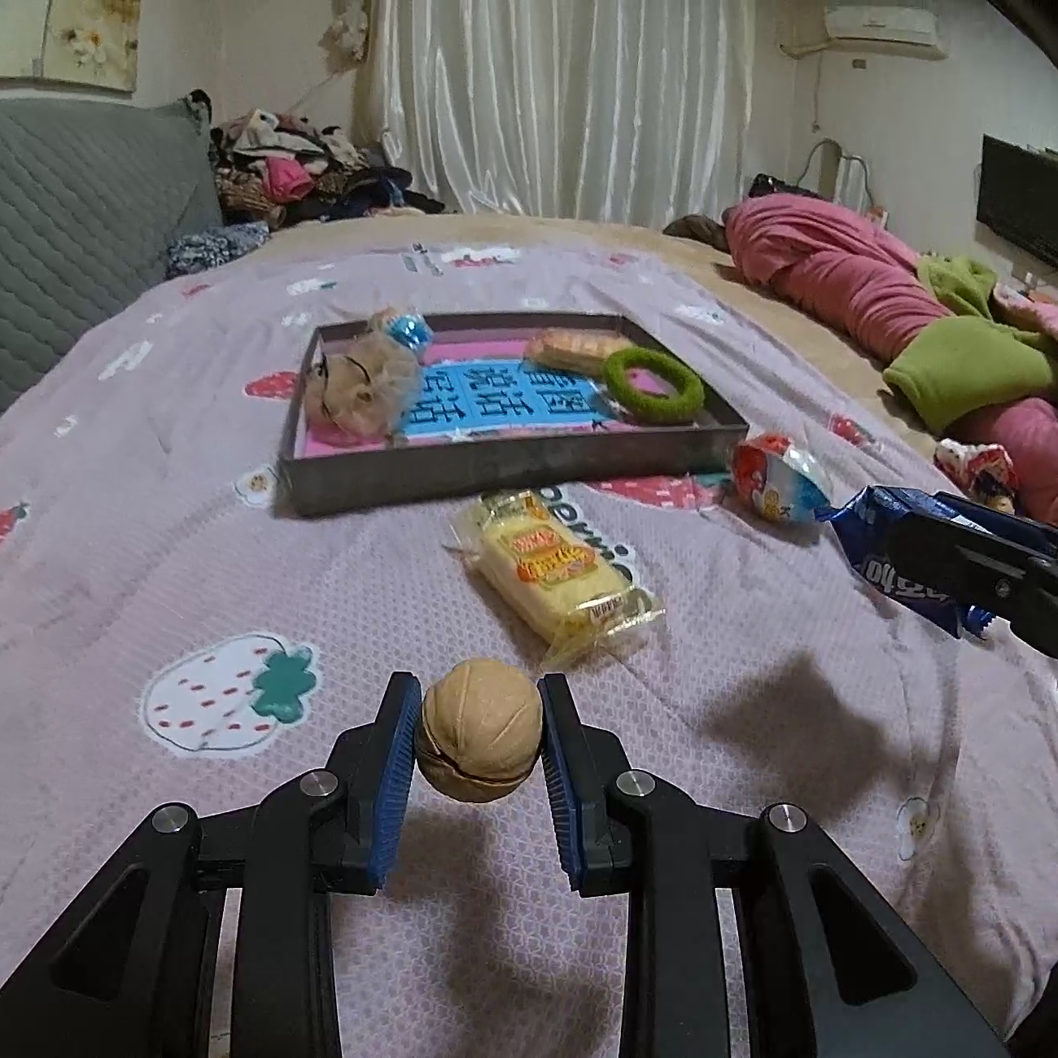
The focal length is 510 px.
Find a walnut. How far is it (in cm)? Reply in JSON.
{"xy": [481, 743], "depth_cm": 9.6}
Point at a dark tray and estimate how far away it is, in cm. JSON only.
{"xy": [508, 477], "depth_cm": 29.4}
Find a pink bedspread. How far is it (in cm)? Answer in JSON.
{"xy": [85, 570], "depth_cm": 21.9}
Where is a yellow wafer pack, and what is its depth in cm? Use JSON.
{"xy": [561, 574], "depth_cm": 20.3}
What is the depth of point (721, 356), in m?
0.47
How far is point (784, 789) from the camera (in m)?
0.15
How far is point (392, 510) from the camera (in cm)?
28.1
